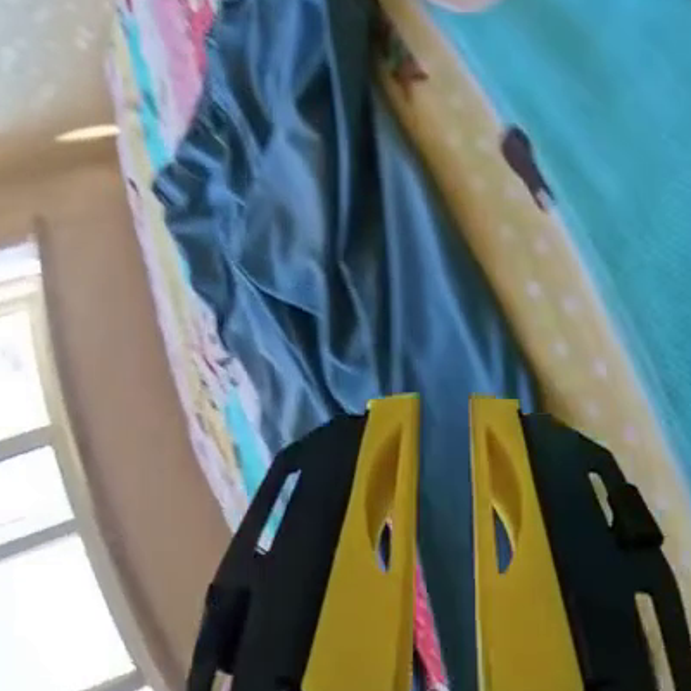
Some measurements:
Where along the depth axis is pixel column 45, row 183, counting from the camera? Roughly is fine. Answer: Close to 1.5 metres.
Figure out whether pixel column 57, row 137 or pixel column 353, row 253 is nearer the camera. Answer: Pixel column 353, row 253, by the look of it.
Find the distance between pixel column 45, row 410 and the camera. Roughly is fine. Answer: Approximately 1.5 metres.
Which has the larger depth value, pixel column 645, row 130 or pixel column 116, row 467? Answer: I'd go with pixel column 116, row 467.
